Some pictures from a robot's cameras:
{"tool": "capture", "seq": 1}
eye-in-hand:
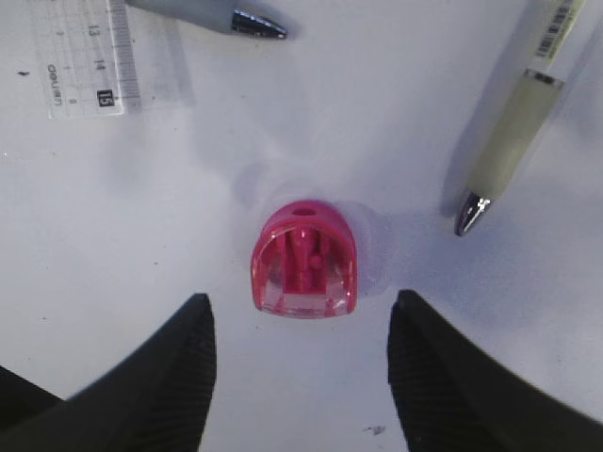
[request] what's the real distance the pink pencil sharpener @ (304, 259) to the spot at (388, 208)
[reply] about 35 mm
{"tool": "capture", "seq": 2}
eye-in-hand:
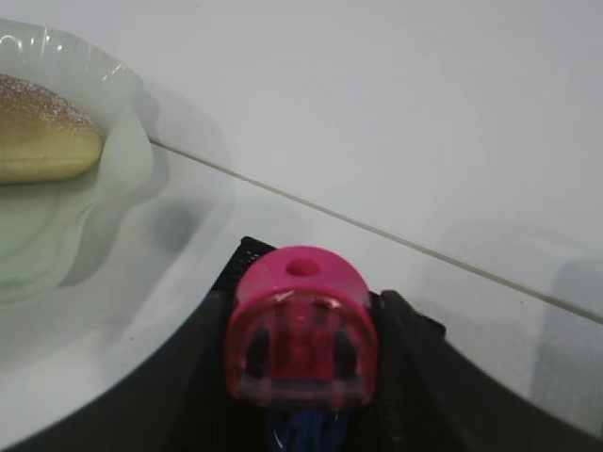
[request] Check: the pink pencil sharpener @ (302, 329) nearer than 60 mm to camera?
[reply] no
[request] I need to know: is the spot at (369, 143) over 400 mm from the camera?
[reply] no
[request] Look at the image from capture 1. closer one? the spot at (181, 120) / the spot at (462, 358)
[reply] the spot at (462, 358)
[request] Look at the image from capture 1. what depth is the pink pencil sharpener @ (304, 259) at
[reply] about 155 mm
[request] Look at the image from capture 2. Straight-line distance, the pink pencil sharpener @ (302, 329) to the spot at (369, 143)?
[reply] about 259 mm
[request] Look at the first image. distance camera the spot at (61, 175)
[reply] about 172 mm
